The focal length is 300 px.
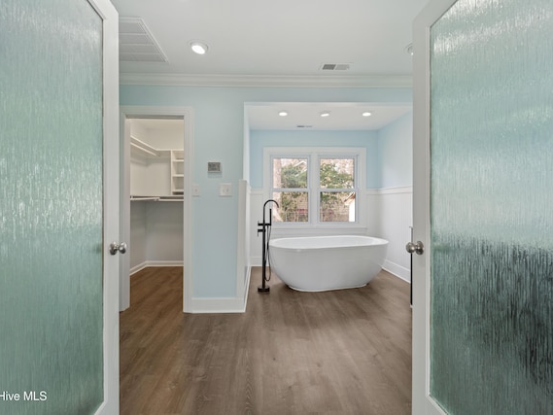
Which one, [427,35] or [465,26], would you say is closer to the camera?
[465,26]

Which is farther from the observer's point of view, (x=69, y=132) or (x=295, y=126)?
(x=295, y=126)

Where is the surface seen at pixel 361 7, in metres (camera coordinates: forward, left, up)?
(1.91, -0.54, 1.28)

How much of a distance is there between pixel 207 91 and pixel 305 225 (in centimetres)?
289

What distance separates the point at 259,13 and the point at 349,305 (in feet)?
8.75

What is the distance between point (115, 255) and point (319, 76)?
246 cm

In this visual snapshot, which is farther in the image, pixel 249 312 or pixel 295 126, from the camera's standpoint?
pixel 295 126

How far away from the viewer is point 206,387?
1681 millimetres

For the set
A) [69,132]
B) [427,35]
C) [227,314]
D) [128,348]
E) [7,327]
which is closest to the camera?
[7,327]

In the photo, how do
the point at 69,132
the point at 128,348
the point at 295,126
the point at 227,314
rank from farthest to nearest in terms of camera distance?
the point at 295,126, the point at 227,314, the point at 128,348, the point at 69,132

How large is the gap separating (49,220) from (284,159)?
4456 mm

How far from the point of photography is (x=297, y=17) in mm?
2006

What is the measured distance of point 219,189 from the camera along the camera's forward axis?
290cm

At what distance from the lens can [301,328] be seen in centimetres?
249

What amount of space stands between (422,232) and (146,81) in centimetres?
279

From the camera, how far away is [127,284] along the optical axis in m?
2.97

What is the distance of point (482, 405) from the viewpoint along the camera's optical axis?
0.97 m

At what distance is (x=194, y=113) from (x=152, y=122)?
2.21 meters

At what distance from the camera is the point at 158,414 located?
1.46 metres

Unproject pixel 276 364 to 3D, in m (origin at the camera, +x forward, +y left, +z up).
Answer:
(1.93, 0.00, -1.02)

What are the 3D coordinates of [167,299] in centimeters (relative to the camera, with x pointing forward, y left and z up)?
(323, 119, -101)

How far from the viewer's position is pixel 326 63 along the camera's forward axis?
2.66m

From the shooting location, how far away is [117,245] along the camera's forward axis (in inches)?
49.6
